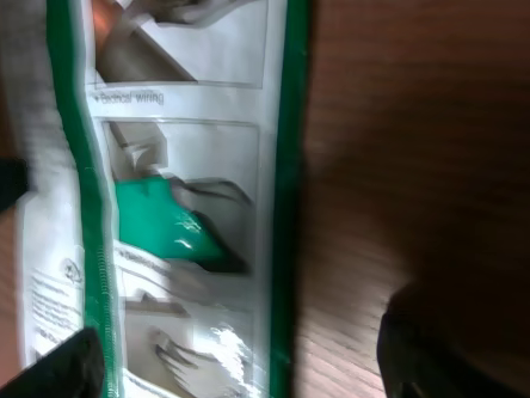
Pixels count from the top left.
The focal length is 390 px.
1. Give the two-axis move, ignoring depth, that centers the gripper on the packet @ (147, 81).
Left by 26 millimeters / up by 59 millimeters
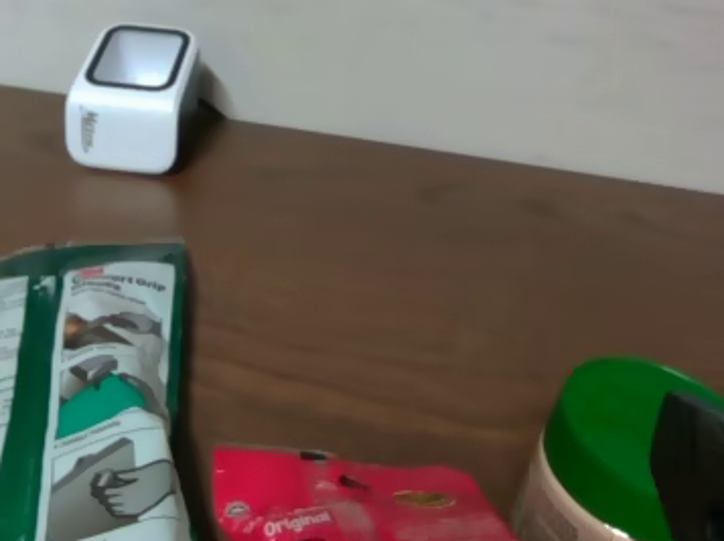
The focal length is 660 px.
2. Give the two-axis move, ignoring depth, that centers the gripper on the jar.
Right by 93 millimeters / down by 111 millimeters
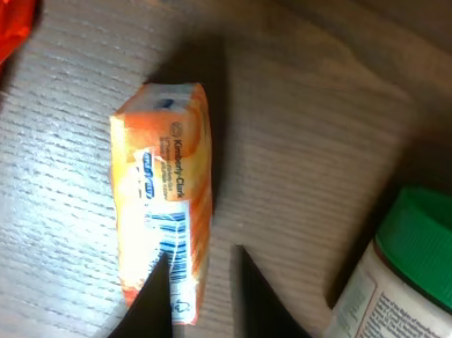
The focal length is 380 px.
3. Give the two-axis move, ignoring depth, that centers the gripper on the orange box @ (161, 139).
Left by 9 millimeters / up by 29 millimeters
